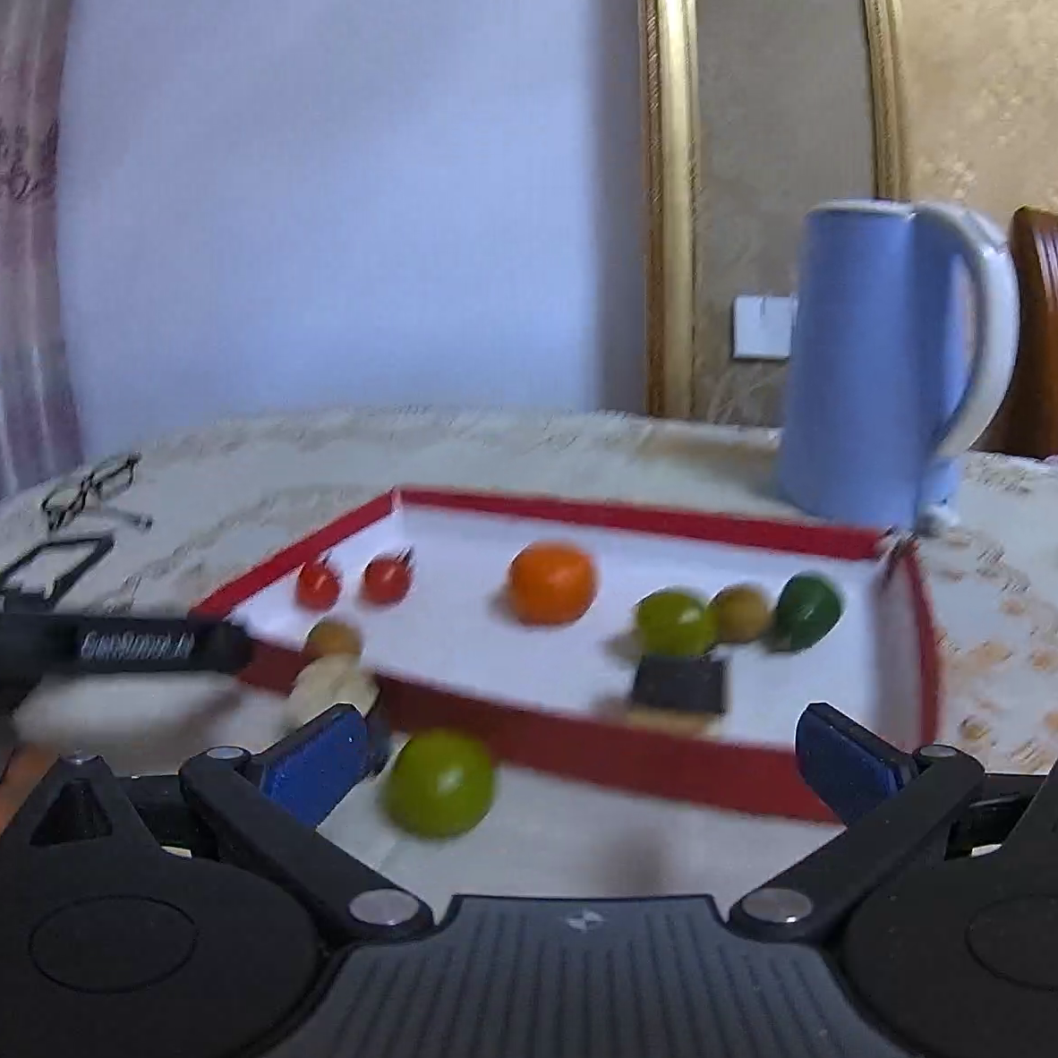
1. From the camera's point of view, does the green tomato at pixel (443,775) need to move closer or farther to get to the red cherry tomato at pixel (388,573)?
farther
2. Seen from the camera, does the tall blue kettle have to move closer or farther to get over to the green tomato at pixel (443,775)?
closer
3. is the red cherry tomato at pixel (388,573) down or up from the tall blue kettle in the frame
down
4. Quick check: is the green tomato at pixel (443,775) less than 2 cm wide? Answer yes or no.
no
5. If the robot picked up the tall blue kettle, would it need to carry it left or right to reach the red cherry tomato at pixel (388,573)?
left
6. Given the green tomato at pixel (443,775), is the tall blue kettle left or right of it in the image?
right
